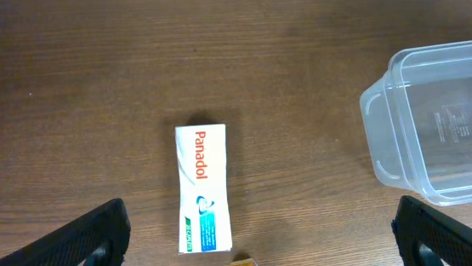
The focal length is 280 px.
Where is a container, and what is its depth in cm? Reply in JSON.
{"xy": [447, 106], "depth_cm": 33.7}
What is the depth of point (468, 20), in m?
0.368
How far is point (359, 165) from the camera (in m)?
0.316
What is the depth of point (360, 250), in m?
0.297
